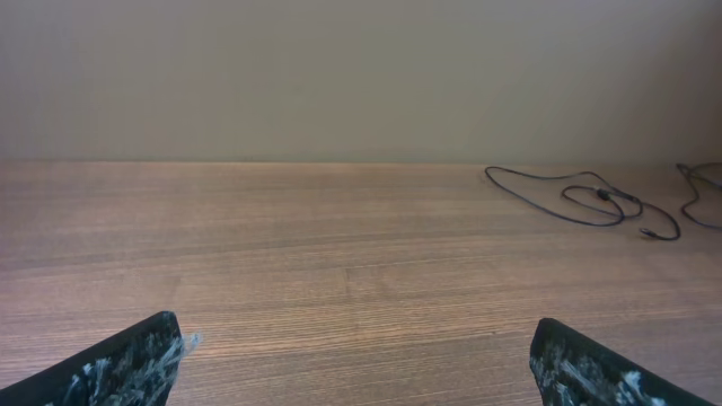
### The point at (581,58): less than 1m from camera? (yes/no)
yes

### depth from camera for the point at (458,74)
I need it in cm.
about 61.1cm

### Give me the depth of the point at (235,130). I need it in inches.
about 23.3in

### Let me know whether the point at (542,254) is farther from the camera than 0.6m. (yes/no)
no

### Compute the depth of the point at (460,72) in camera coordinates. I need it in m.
about 0.610m

